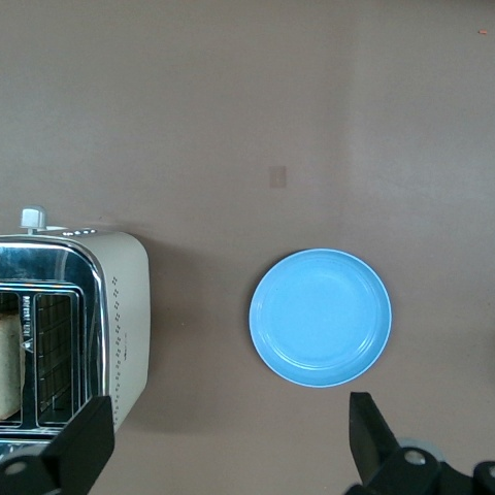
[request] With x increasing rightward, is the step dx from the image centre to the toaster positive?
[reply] no
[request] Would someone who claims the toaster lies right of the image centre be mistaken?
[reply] yes
